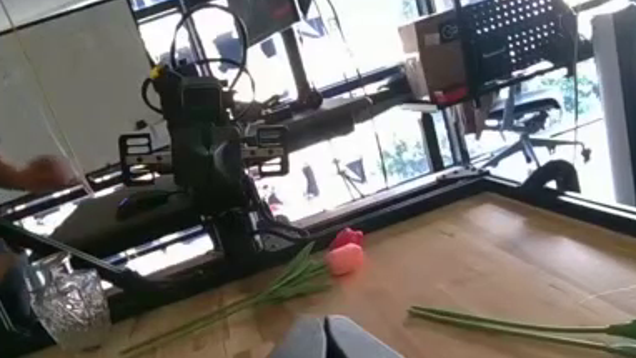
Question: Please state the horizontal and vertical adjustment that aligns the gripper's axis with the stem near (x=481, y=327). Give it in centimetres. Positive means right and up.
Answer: 15.9, -17.0

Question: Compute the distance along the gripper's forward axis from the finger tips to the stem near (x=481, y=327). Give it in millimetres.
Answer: 309

